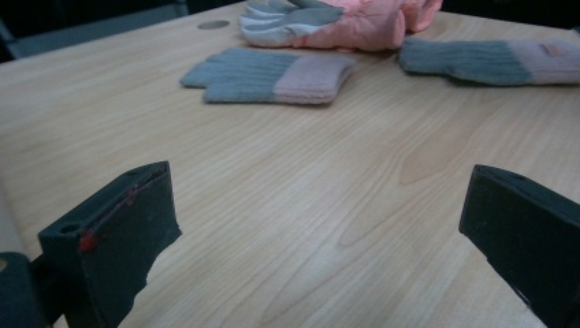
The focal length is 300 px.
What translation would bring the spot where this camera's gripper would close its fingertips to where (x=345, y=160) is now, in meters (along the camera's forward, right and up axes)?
(0.082, 0.027, 0.009)

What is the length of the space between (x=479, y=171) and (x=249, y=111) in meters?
0.196

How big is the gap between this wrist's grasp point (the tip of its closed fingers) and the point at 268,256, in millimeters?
53

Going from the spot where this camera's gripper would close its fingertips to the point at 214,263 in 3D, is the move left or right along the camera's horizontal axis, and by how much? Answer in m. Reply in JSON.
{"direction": "left", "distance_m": 0.046}

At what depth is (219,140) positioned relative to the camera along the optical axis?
219mm

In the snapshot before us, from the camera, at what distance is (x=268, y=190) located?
0.177 metres

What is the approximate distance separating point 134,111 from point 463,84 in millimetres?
295

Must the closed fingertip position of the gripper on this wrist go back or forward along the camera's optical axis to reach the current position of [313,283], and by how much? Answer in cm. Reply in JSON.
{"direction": "forward", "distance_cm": 1.9}

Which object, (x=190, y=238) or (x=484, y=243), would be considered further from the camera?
(x=190, y=238)

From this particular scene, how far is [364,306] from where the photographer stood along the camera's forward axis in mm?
123

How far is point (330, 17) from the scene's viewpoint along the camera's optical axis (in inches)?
12.86

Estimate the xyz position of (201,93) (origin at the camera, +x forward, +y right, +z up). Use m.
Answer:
(0.280, -0.082, 0.066)

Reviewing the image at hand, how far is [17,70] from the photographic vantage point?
13.84 inches

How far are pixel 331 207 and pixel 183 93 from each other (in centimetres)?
19.3

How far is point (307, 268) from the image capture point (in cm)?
13.7

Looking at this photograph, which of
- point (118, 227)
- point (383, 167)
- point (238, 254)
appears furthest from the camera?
point (383, 167)

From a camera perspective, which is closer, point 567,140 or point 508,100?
point 567,140

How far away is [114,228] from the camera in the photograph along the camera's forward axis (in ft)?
0.218

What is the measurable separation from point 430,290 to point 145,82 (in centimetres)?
30.7

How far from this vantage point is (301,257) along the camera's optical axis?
0.141 meters

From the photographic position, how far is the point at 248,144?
0.700ft

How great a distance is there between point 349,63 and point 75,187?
0.776 feet

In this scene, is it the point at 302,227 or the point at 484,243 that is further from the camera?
the point at 302,227

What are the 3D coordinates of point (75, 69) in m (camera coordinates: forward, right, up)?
(0.347, -0.251, 0.112)

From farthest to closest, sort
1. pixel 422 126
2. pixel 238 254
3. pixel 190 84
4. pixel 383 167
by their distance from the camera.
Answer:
pixel 190 84 > pixel 422 126 > pixel 383 167 > pixel 238 254

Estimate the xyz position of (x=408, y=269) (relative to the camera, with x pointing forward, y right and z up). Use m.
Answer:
(0.134, 0.055, -0.048)

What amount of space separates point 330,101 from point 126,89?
0.668 feet
